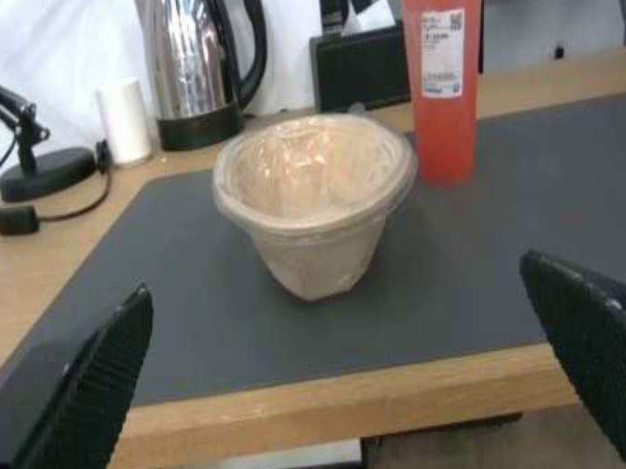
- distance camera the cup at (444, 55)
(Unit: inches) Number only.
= 16.5
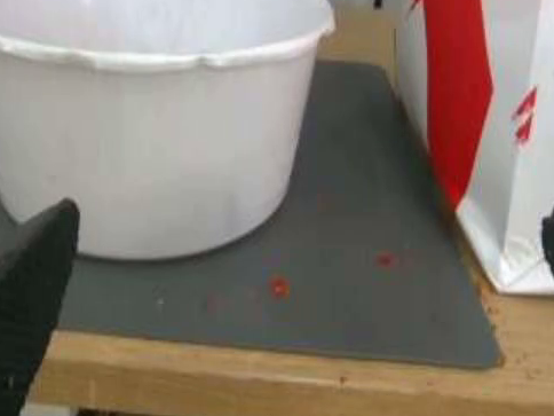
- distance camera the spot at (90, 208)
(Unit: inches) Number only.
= 11.1
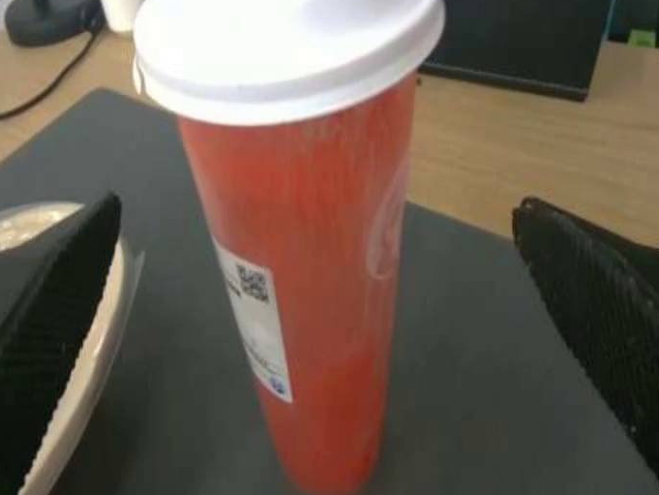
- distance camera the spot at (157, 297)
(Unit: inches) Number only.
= 12.3
